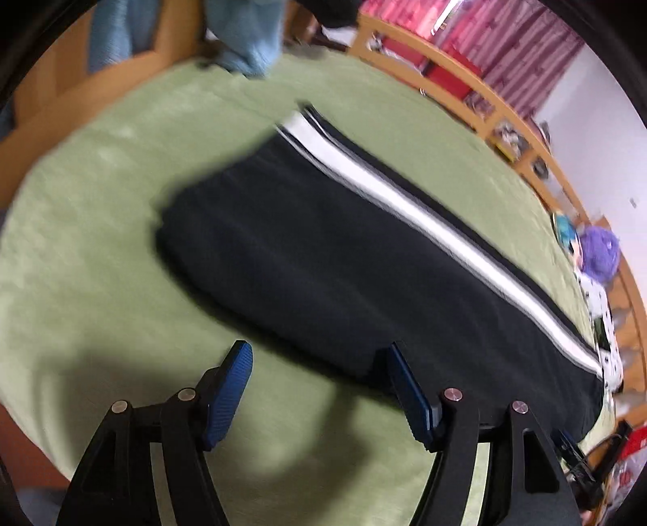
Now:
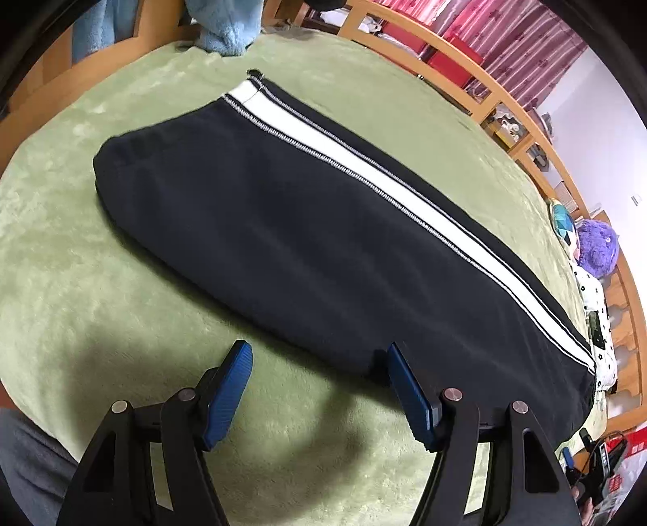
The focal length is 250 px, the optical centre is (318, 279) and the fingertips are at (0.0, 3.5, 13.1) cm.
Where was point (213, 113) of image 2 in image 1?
[277, 155]
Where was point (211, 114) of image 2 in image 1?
[275, 157]
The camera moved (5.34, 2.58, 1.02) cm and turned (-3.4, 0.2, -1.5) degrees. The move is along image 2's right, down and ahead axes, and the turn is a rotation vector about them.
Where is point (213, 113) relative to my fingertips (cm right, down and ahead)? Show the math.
In image 1: (277, 155)
Lens distortion: too large to triangulate
Depth by eye ≈ 17.4 cm
Right of the camera ≈ -9.5 cm
Down from the camera ≈ -15.0 cm
From the fingertips = (right, down, depth) - fingertips = (-9.5, -15.0, 17.4) - (0.0, 3.5, 13.1) = (-9.5, -18.5, 4.3) cm
Between the fingers? no
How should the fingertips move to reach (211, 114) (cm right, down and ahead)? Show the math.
In image 1: (275, 157)
Lens distortion: too large to triangulate
Depth by eye ≈ 17.3 cm
Right of the camera ≈ -9.6 cm
Down from the camera ≈ -14.9 cm
From the fingertips = (right, down, depth) - fingertips = (-9.6, -14.9, 17.3) - (0.0, 3.5, 13.1) = (-9.6, -18.4, 4.2) cm
Between the fingers? no
